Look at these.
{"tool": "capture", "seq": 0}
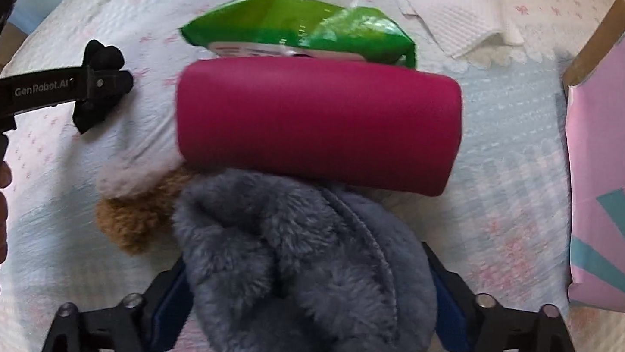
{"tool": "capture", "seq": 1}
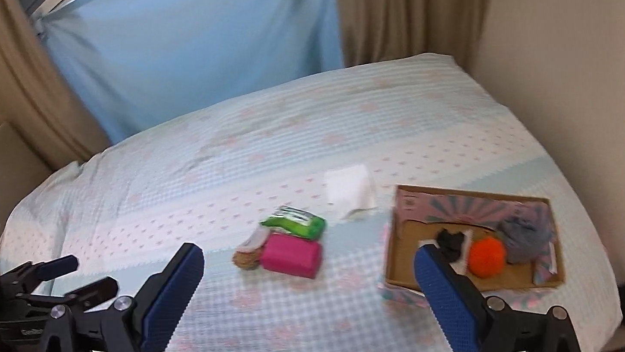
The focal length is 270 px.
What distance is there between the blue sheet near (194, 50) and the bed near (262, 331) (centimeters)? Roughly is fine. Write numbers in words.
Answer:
Ninety-six centimetres.
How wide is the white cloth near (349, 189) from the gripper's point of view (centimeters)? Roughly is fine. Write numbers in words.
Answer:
Ten centimetres.
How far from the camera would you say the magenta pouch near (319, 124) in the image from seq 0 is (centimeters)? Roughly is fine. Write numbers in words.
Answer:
Seven centimetres.
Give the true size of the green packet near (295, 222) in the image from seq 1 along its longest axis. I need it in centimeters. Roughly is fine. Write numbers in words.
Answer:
Eleven centimetres.
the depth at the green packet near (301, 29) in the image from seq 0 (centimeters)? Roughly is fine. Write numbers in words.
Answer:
Nine centimetres.
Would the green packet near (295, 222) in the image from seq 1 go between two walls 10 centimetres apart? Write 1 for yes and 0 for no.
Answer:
1
